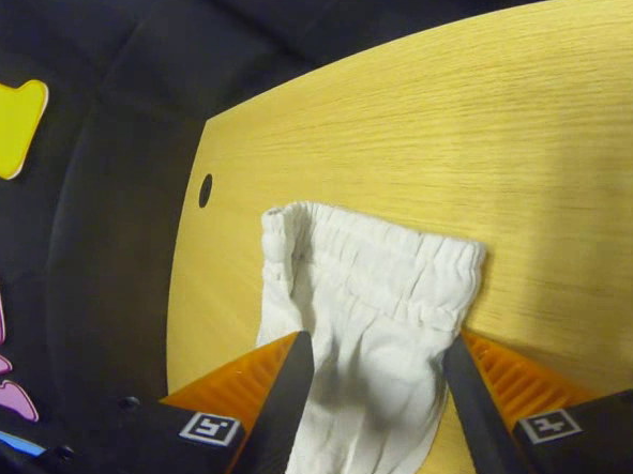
Distance of the wooden table seen at column 599, row 149 from the lens? Answer in a sentence. The range from the camera to the wooden table seen at column 599, row 149 is 9.8 cm.
Guess how far the gathered waistband seen at column 378, row 253 is from the lens. Answer in a sentence. From where the picture was taken, the gathered waistband seen at column 378, row 253 is about 17.0 cm away.
How far away does the surface at column 402, row 184 sit from the point where this was shot? Answer in a sentence. Relative to the camera, the surface at column 402, row 184 sits at a depth of 18.4 cm.
Tell me if the surface at column 286, row 5 is nearer to the camera than 30 cm. nope
Could you work out the distance between the surface at column 286, row 5 and the gathered waistband seen at column 378, row 253? Answer in a sentence. The distance from the surface at column 286, row 5 to the gathered waistband seen at column 378, row 253 is 57.4 cm.
Tell me the distance from the viewpoint to the surface at column 136, row 384. Answer in a sentence. From the viewpoint of this photo, the surface at column 136, row 384 is 59.8 cm away.
what's the gap in depth from the surface at column 575, row 387 to the surface at column 401, row 111
Answer in a sentence. Measured from the camera, the surface at column 401, row 111 sits behind the surface at column 575, row 387 by 11.9 cm.
Which is the closer of the two, the surface at column 137, row 372 or the surface at column 185, row 26? Answer in a sentence. Of the surface at column 137, row 372 and the surface at column 185, row 26, the shallower in depth is the surface at column 185, row 26.
